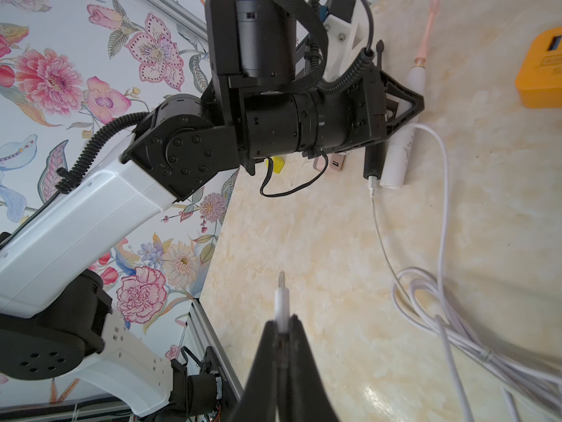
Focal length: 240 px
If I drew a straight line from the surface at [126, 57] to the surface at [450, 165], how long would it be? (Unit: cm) 76.4 centimetres
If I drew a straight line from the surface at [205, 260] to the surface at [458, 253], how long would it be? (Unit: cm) 71.1 centimetres
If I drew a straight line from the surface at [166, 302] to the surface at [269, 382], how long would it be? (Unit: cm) 79.1 centimetres
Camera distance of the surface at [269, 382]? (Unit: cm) 6.7 centimetres
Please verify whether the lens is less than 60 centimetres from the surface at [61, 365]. yes
